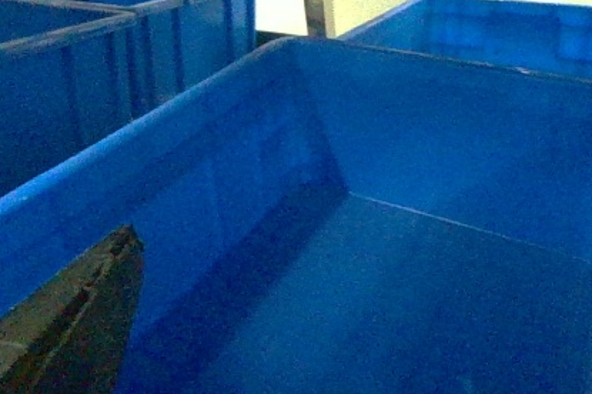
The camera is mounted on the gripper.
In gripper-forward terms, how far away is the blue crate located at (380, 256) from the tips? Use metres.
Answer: around 0.303 metres
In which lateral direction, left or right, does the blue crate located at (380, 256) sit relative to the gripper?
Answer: right
